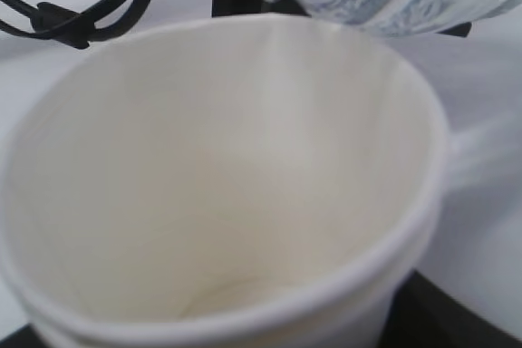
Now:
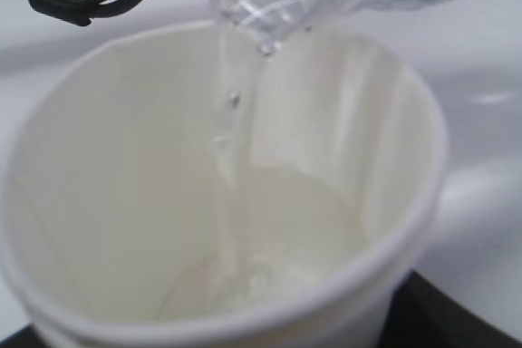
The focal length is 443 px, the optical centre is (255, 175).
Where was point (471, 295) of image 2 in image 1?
[495, 235]
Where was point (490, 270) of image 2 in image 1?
[514, 209]
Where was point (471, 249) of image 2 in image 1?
[492, 191]
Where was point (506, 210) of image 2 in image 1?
out of view
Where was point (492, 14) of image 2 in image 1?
out of view
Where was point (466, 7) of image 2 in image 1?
out of view
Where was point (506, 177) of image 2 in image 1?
out of view
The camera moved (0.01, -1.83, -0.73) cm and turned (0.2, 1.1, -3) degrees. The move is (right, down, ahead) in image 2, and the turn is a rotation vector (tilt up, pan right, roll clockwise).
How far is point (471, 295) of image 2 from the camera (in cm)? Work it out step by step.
Match in image 1: (495, 235)
Lens distortion: small
Corrected for the turn = (495, 235) rotated by (-0.2, -1.1, 3) degrees = (481, 248)
Parallax in y = 248 - 295 = -47 px
Pixels from centre = 248 - 175 = 73 px
Depth = (focal length * move down - pixels from centre * move ahead) / parallax = (443 * (-1.83) - 73 * (-0.73)) / (-47) = (-810.69 - (-53.29)) / (-47) = -757.4 / (-47) = 16.1 cm
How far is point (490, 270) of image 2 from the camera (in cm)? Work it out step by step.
Match in image 1: (514, 209)
Lens distortion: small
Corrected for the turn = (514, 209) rotated by (-0.2, -1.1, 3) degrees = (501, 223)
Parallax in y = 223 - 270 = -47 px
Pixels from centre = 223 - 175 = 48 px
Depth = (focal length * move down - pixels from centre * move ahead) / parallax = (443 * (-1.83) - 48 * (-0.73)) / (-47) = (-810.69 - (-35.04)) / (-47) = -775.65 / (-47) = 16.5 cm
